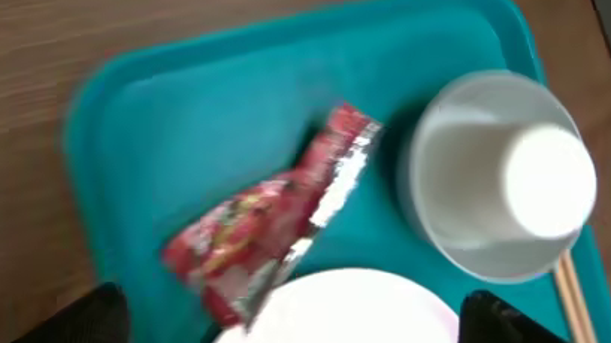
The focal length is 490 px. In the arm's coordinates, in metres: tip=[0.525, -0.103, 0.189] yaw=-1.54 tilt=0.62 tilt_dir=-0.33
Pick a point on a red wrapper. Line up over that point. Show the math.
Red wrapper: pixel (265, 221)
Going straight down, the gripper lands at: (213, 235)
Error right in the picture ≈ 0.028 m
Error up in the picture ≈ 0.007 m
Picture right, in the arm's axes = (cos(yaw), sin(yaw)) = (cos(-1.54), sin(-1.54)) = (0.031, -1.000)
Picture up, in the arm's axes = (-sin(yaw), cos(yaw)) = (1.000, 0.031)
Move = error right * picture right + error up * picture up = 0.028 * (0.031, -1.000) + 0.007 * (1.000, 0.031) = (0.008, -0.028) m
Target = tip + move = (0.525, -0.103) + (0.008, -0.028) = (0.533, -0.131) m
Length of the move = sqrt(0.008^2 + (-0.028)^2) = 0.029 m
Lined up before moving (within 0.02 m)? 0.029 >= 0.02, so no
